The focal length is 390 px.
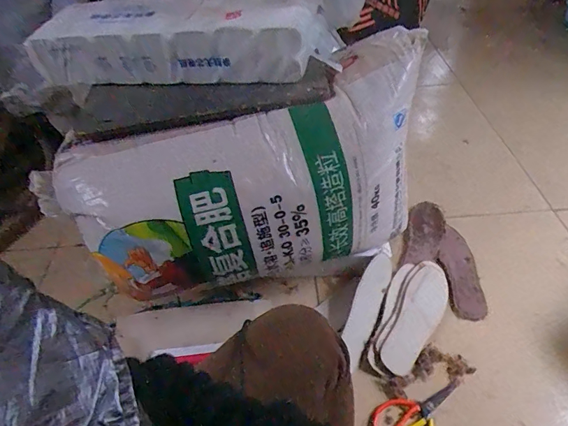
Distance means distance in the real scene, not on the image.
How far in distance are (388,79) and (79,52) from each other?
22.02 inches

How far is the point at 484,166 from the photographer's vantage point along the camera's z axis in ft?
3.801

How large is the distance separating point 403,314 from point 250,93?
51.7 cm

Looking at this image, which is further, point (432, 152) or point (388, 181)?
point (432, 152)

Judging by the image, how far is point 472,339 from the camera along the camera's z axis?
2.497 ft

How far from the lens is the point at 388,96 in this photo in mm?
627

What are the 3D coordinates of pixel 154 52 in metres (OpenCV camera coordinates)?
(-0.231, -0.286, 0.702)

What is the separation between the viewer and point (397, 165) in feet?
2.263

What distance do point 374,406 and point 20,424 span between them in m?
0.655

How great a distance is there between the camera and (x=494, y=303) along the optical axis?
2.672 feet

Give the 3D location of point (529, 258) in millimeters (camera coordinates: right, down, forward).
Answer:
(559, 104, 892)

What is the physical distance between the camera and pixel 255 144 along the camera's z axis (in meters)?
0.633

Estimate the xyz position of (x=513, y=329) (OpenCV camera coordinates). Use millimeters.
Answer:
(450, 230, 772)

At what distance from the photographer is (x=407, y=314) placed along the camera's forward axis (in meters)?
0.785

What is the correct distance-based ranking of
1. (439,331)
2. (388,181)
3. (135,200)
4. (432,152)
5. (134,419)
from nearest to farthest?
(134,419)
(135,200)
(388,181)
(439,331)
(432,152)

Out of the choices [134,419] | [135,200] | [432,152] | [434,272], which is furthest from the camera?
[432,152]

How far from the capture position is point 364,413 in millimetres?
679

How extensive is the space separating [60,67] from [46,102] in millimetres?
381

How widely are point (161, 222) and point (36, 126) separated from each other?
0.840m

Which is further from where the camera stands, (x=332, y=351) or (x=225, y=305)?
(x=225, y=305)

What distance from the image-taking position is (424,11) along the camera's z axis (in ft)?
5.588

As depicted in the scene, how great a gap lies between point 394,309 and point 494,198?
494 mm

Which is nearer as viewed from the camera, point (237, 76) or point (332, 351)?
point (332, 351)
